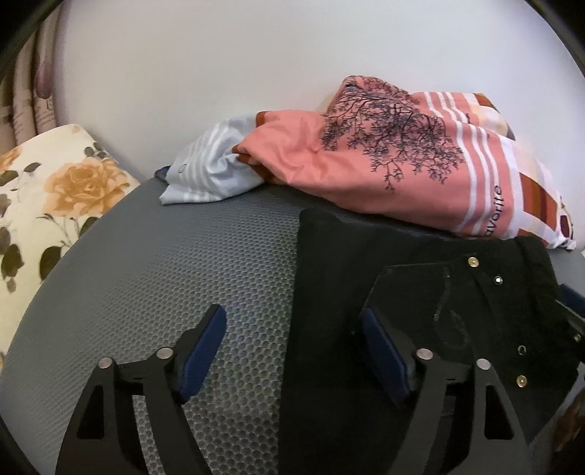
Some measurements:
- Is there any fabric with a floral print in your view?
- Yes, there is cream fabric with a floral print on the left.
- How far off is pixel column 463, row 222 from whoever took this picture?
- 20.0 cm
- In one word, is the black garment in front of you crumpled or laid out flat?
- Crumpled
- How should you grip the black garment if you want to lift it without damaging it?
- Gently pinch a fold of fabric
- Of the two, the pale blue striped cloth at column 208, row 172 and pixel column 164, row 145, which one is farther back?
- pixel column 164, row 145
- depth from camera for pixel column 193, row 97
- 32.0 cm
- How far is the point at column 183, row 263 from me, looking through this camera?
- 19.4 cm
